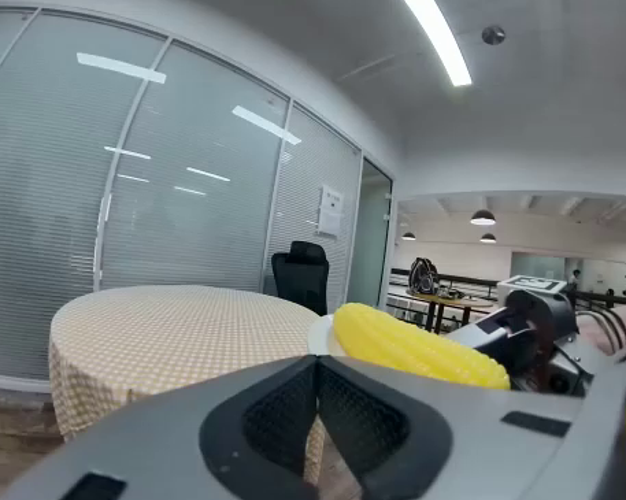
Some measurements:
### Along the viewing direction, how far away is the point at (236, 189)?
It's about 1.4 metres away.

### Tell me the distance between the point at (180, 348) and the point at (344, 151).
It's about 2.3 metres.

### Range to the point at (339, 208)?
That's 2.1 metres.

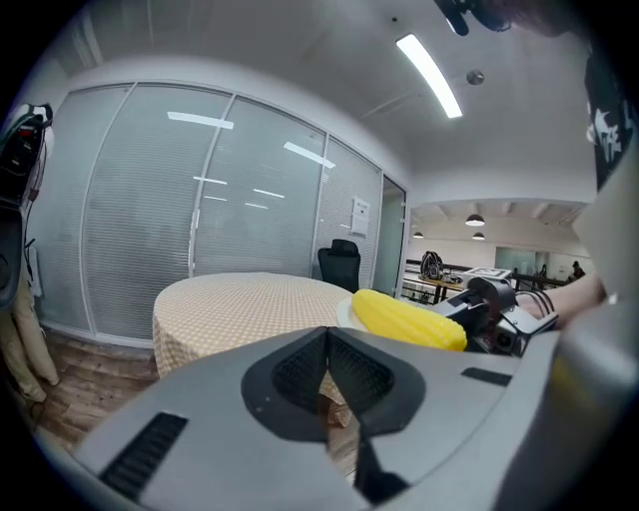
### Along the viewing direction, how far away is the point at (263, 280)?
It's about 0.9 metres away.

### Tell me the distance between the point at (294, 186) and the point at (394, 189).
It's about 2.1 metres.

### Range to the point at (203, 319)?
That's 0.4 metres.

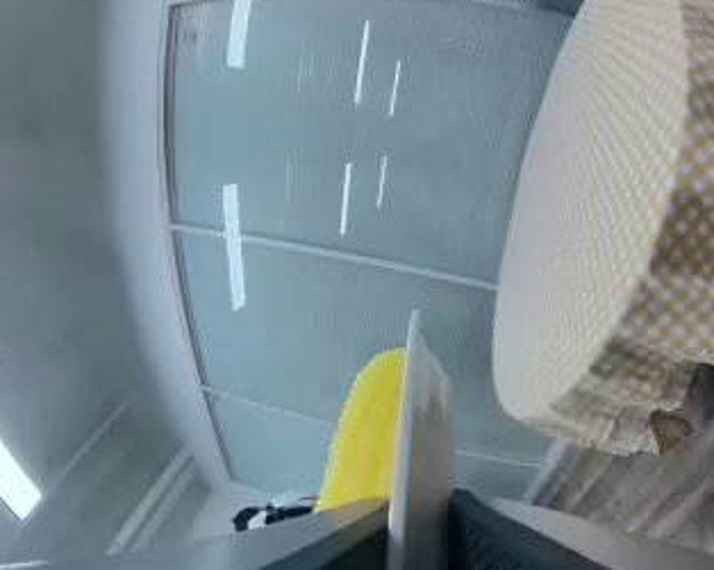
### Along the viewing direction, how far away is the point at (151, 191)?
It's about 1.8 metres away.

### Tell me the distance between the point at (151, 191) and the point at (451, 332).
It's about 1.7 metres.

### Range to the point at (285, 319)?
That's 1.8 metres.

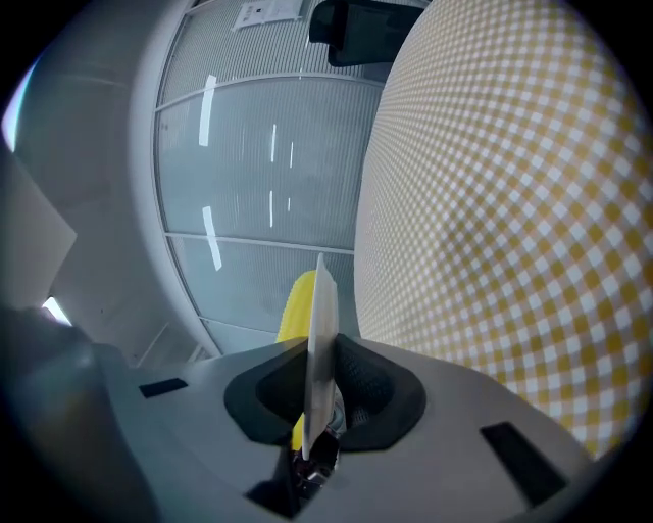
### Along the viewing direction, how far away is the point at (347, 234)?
It's about 1.0 metres away.

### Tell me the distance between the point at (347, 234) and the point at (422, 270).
It's about 0.8 metres.

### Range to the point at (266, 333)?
That's 1.6 metres.

